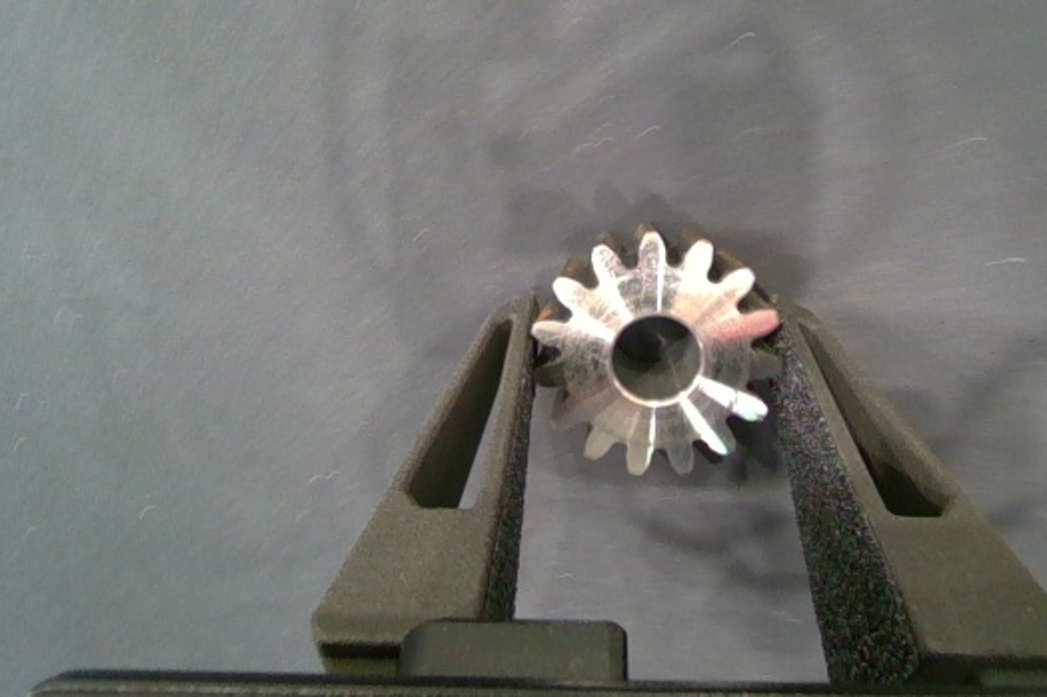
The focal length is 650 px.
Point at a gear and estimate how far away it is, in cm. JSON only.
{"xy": [656, 360], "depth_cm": 12.4}
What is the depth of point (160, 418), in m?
0.14
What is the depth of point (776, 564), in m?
0.15
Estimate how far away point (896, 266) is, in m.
0.13
